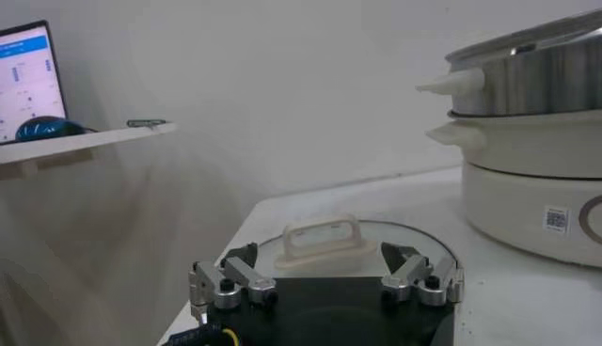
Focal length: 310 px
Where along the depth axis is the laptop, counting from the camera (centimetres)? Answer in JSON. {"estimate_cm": 67.7}
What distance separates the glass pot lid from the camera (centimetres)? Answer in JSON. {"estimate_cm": 35.1}
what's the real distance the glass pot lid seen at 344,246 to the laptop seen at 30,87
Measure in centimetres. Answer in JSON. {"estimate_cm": 77.4}
